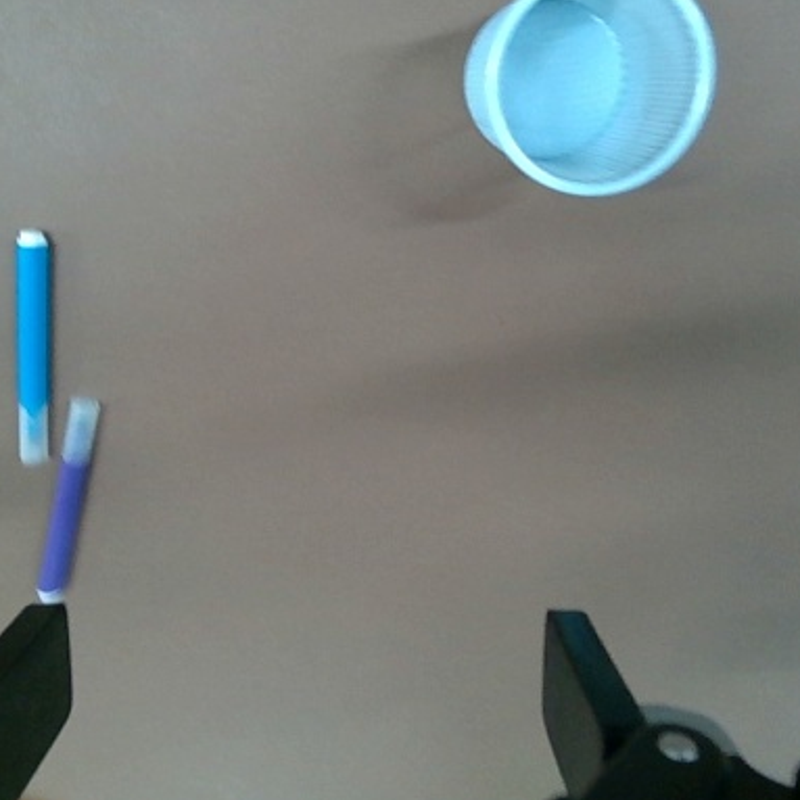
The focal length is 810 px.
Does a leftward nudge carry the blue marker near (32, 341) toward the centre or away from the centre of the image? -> away from the centre
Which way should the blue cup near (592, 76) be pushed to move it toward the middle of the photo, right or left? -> left
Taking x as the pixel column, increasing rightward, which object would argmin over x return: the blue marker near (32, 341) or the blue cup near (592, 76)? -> the blue marker
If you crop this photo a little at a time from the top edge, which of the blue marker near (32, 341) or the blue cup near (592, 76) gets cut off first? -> the blue cup
